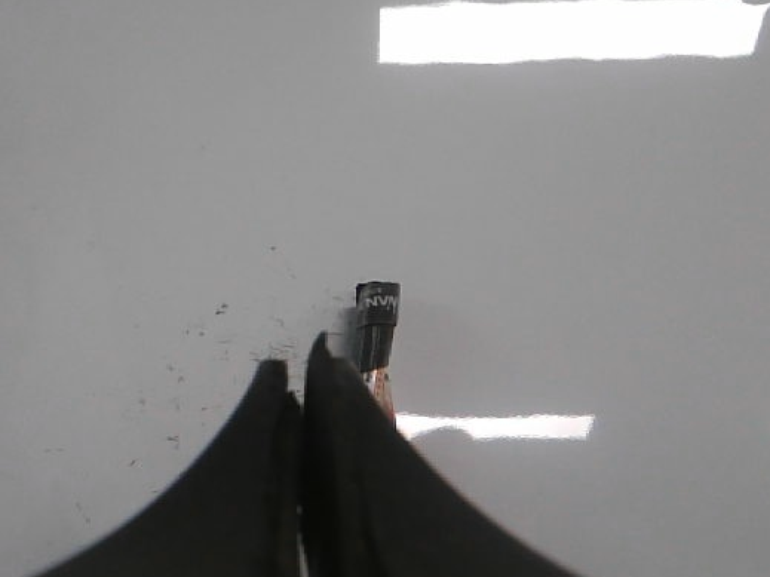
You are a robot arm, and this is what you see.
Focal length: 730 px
The planar move that aligns the end effector with the board at pixel (58,101) is 13.2 cm left and 0.7 cm up.
The forward distance from the fingertips along the tool axis to the board at pixel (58,101) is 30.7 cm.
